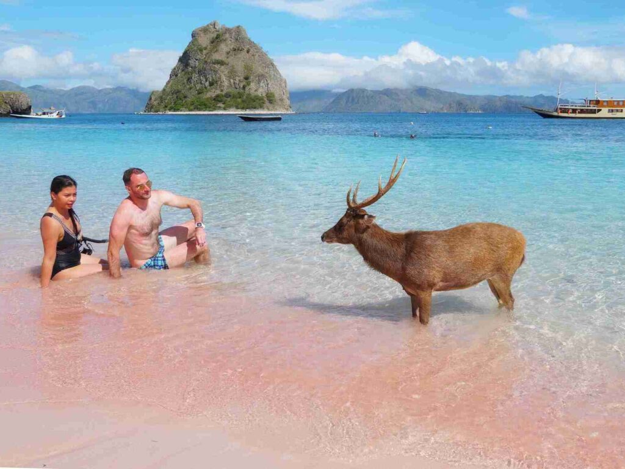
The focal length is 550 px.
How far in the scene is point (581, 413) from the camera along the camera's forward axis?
14.9 feet

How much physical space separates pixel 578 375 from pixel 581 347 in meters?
0.75

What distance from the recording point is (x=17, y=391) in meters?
4.75

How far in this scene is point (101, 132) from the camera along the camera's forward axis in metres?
65.8

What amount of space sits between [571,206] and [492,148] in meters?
24.6

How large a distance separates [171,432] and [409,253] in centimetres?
337

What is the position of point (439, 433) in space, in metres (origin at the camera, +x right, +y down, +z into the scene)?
(0.96, 1.51, 4.20)

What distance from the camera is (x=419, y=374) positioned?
521 cm

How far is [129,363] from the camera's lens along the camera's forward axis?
539cm

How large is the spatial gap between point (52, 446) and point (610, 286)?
7204 mm

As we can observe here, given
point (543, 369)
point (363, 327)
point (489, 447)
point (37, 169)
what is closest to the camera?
point (489, 447)

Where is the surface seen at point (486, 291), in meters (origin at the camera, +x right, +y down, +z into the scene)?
(2.44, 0.80, 7.77)

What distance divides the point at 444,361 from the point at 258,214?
8.51 metres

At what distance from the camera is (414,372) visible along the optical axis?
5.26 metres

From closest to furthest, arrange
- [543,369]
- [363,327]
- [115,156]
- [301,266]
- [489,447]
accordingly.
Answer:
[489,447], [543,369], [363,327], [301,266], [115,156]

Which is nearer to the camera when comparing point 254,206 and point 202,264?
point 202,264

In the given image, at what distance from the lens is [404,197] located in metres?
15.9

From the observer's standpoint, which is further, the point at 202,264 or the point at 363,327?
the point at 202,264

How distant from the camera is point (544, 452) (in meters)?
3.99

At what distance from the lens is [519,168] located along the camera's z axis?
23.5m

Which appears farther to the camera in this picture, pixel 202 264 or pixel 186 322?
pixel 202 264

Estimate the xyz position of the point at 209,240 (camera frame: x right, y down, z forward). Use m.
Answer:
(-2.03, 0.11, 10.88)

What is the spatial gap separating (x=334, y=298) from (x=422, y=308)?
1584 millimetres
